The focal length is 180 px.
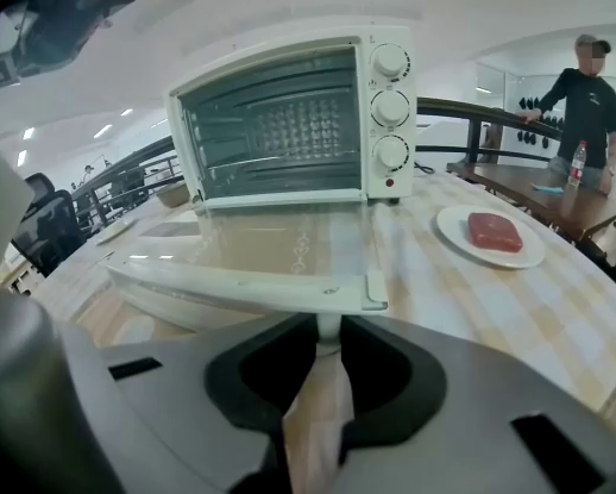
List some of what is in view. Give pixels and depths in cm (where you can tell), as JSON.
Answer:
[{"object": "white door handle", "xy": [249, 281]}, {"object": "oven", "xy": [389, 110], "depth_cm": 17.5}]

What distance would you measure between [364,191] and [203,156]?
329 millimetres

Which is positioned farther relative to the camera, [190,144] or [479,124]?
[479,124]

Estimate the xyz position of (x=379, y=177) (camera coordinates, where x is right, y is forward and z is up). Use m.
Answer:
(0.106, 0.240, 0.102)

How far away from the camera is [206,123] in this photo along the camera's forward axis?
0.987ft

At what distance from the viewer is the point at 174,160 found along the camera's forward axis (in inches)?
133.96

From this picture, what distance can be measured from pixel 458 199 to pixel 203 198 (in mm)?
521

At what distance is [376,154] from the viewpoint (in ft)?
0.720

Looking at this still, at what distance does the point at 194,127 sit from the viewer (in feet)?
0.928

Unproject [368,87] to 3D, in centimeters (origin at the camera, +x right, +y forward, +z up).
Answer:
(7.2, 16.9, 20.5)

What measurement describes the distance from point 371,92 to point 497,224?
23.8cm

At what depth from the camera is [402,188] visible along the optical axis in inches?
9.45

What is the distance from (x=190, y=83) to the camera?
0.675 ft

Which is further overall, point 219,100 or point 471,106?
point 471,106

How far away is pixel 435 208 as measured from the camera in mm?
249

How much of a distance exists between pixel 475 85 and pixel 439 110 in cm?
342.6

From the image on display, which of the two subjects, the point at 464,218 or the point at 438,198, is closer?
the point at 464,218

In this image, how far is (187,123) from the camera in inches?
10.51
